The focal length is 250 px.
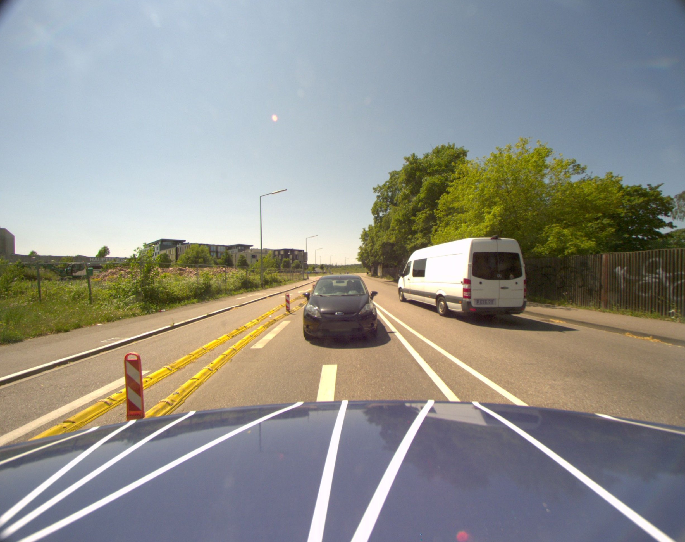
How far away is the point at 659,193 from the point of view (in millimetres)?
41895

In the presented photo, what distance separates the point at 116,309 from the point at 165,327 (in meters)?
2.82

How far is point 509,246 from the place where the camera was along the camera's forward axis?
6.44m

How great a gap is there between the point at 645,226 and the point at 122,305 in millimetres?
64408

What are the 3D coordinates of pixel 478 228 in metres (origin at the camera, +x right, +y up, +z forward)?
(6.42, 2.00, 11.91)

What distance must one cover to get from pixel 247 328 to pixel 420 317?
5.89m

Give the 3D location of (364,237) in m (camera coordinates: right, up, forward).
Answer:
(5.48, 8.11, 61.16)

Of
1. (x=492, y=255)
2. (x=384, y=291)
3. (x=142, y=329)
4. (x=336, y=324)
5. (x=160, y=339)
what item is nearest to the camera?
(x=336, y=324)

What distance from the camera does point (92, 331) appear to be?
24.4 ft

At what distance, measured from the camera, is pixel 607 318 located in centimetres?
813

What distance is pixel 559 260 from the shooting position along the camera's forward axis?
1076 cm

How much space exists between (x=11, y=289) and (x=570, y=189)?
28.4 metres

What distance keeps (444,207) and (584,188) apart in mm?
9298

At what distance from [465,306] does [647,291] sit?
5.98m

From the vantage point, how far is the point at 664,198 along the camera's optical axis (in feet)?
131

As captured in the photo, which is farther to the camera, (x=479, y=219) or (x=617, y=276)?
(x=479, y=219)

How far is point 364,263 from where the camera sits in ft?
219

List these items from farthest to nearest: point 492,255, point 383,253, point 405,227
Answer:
point 383,253
point 405,227
point 492,255

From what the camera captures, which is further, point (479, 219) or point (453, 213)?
point (453, 213)

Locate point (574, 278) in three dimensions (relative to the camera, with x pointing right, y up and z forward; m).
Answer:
(9.36, -0.31, 10.11)

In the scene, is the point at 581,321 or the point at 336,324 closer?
the point at 336,324

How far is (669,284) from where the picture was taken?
726cm

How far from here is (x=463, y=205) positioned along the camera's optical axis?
1442 centimetres
